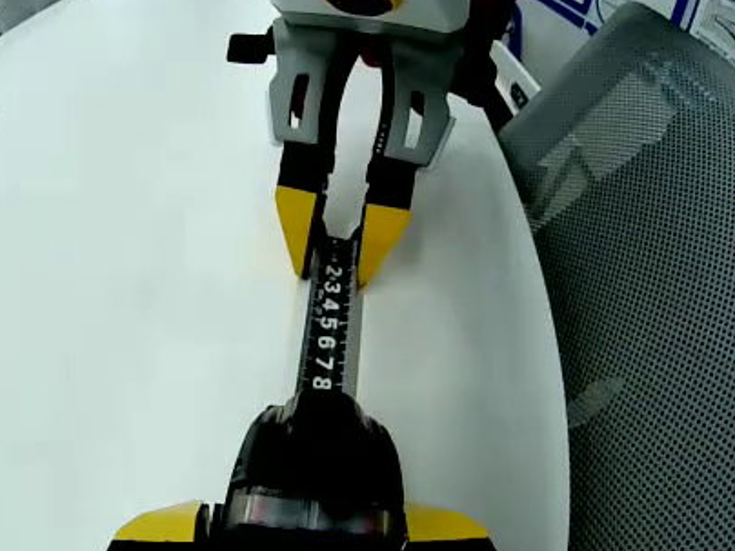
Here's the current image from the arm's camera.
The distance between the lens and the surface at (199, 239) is twenty-one centimetres.
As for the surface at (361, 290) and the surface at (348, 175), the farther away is the surface at (348, 175).
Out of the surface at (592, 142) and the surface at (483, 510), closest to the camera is the surface at (483, 510).
